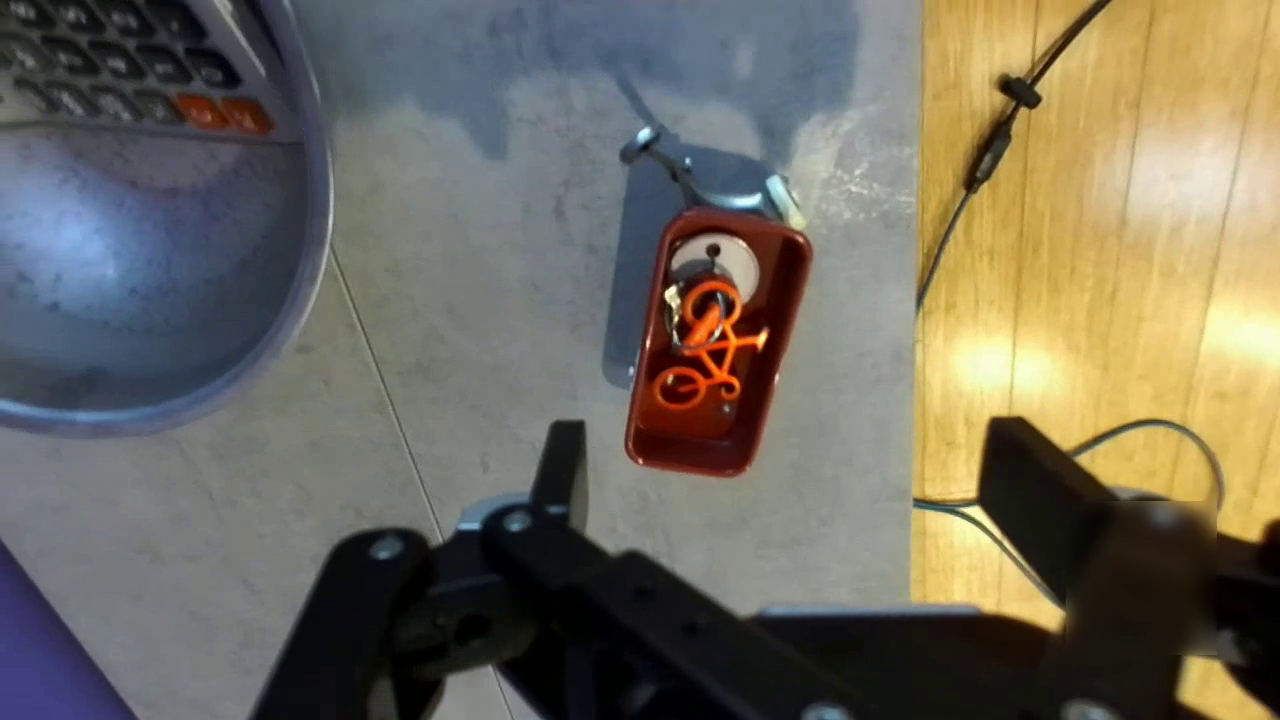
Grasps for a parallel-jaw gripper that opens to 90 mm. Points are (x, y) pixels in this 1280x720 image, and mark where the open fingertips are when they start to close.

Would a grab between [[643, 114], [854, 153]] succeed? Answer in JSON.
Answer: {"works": false, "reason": "misses"}

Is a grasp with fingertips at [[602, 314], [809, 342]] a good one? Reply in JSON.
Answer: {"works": true}

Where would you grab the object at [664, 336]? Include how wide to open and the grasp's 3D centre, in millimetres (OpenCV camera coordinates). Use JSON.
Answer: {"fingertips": [[613, 309], [799, 339]], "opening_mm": 72, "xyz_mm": [24, -16, 280]}

